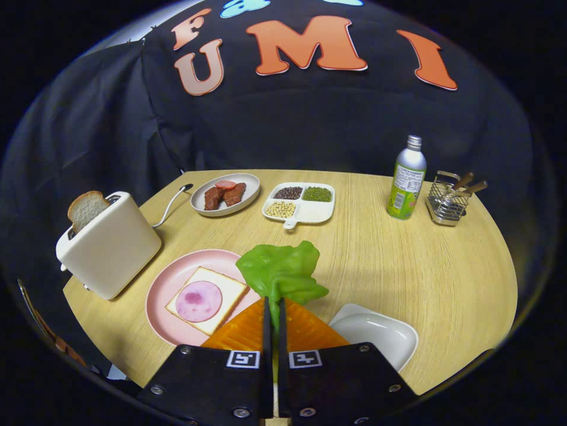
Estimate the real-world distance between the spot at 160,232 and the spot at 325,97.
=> Around 26.5 inches, point to point.
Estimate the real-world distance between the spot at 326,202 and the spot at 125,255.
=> Around 17.9 inches, point to point.
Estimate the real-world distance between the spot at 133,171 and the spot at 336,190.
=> Around 42.0 inches, point to point.
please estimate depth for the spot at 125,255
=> The depth is 11.0 inches.
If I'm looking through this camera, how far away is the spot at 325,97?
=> The camera is 20.2 inches from the spot at 325,97.
